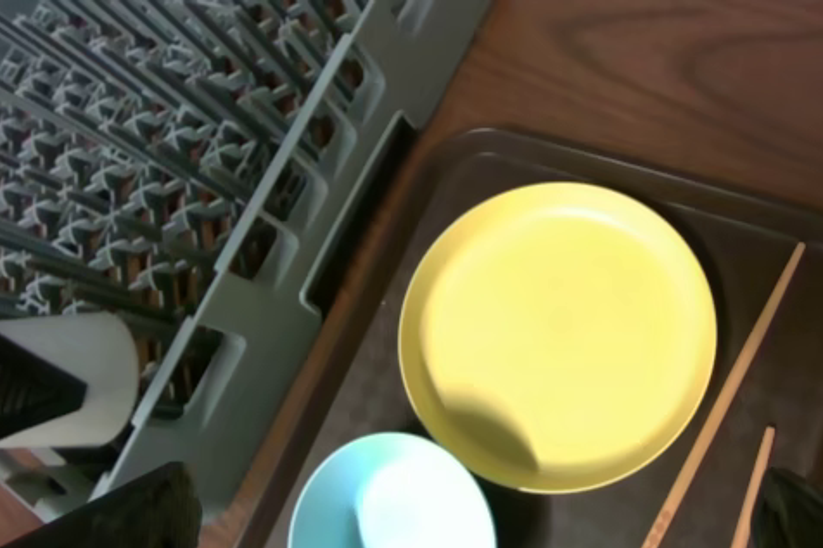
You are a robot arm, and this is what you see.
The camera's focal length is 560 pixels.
Operator: Between the longer chopstick at pixel <728, 389> and the grey dish rack at pixel <172, 135>, which is at greater depth?
(1) the longer chopstick
(2) the grey dish rack
Robot: 2
Operator: For my lab report, what is the width of the yellow plate at pixel <555, 339>?
(1) 12.7 cm
(2) 18.5 cm
Robot: 2
Operator: What depth would a depth sensor at the camera report for the yellow plate at pixel <555, 339>?
(1) 161.0 cm
(2) 74.3 cm
(3) 15.8 cm
(4) 34.2 cm
Robot: 4
